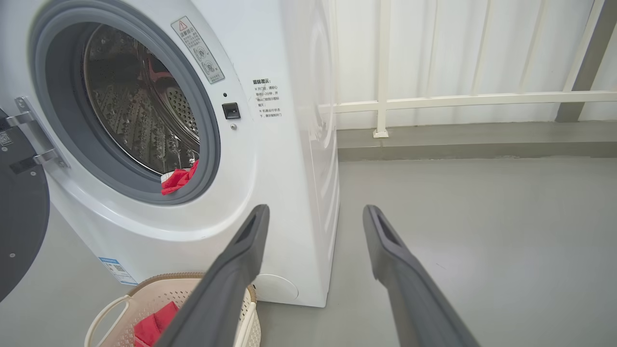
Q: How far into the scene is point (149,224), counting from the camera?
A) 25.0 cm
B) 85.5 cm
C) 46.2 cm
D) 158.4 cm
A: C
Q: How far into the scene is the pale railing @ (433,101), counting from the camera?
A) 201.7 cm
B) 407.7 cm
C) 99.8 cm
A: C
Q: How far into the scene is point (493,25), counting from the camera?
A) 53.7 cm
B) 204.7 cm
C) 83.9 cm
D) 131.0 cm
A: C
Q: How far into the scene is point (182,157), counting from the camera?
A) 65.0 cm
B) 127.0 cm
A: A
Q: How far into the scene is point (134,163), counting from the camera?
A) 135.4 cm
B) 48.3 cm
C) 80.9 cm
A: B
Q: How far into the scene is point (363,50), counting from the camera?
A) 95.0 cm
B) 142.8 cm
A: A
